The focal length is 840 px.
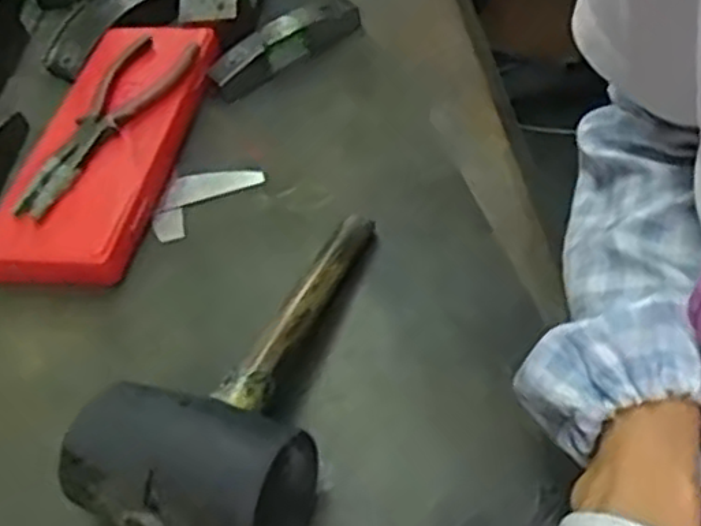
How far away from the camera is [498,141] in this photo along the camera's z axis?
635mm

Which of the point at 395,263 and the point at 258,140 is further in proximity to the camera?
the point at 258,140

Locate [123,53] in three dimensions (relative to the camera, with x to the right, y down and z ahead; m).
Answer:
(-0.182, -0.170, 0.690)

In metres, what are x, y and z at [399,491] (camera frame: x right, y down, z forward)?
(0.027, 0.121, 0.454)

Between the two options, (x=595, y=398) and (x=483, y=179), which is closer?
(x=595, y=398)

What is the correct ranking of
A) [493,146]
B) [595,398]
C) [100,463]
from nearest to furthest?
1. [595,398]
2. [100,463]
3. [493,146]

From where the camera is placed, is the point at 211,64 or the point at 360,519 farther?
the point at 211,64

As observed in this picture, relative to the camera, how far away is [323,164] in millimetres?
632

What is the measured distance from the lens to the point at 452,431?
0.473 metres

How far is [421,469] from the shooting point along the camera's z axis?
46.1 centimetres

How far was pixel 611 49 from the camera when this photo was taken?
0.356m

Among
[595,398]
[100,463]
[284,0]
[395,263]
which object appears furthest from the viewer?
[284,0]

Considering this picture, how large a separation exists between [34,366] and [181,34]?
0.296 metres

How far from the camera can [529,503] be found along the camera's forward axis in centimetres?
43.4

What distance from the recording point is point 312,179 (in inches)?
24.57

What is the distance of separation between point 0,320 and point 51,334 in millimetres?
47

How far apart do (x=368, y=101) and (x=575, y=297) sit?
1.145 feet

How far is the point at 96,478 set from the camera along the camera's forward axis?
1.375 feet

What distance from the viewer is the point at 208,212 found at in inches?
24.21

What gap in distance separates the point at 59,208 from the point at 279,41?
228mm

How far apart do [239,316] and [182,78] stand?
215mm

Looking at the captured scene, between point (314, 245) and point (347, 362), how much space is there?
109 mm

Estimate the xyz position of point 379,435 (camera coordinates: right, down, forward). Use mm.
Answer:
(17, 96, 475)
